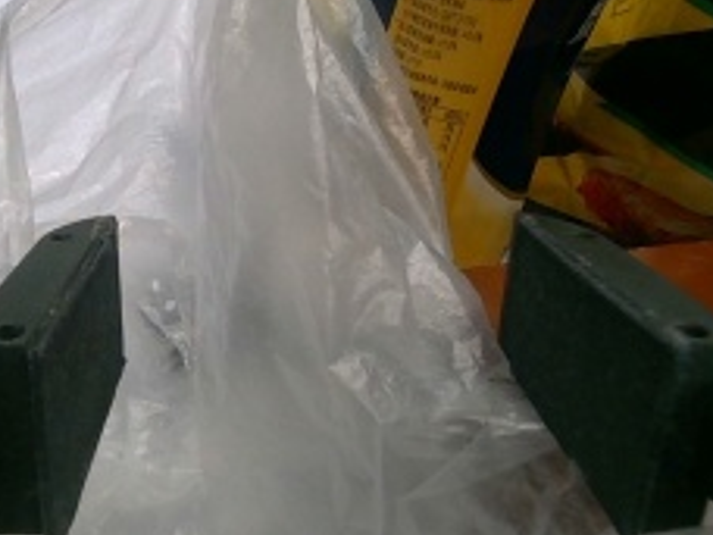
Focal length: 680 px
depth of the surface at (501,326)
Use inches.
roughly 4 inches
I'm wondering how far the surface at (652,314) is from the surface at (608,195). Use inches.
roughly 5 inches
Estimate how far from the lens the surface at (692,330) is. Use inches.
roughly 3 inches
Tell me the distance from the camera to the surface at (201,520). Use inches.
roughly 5 inches
